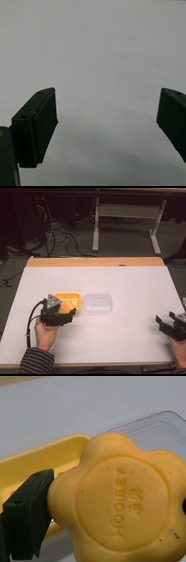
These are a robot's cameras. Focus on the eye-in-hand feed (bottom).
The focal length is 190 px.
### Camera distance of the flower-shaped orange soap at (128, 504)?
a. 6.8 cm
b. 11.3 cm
a

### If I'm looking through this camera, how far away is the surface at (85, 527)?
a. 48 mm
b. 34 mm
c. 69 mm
c

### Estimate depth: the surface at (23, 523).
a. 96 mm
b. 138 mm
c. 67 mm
c

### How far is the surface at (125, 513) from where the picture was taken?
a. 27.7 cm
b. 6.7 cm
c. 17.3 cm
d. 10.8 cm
b

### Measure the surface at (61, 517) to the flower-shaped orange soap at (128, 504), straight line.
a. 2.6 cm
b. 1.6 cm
a

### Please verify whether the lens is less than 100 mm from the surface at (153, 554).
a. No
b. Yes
b

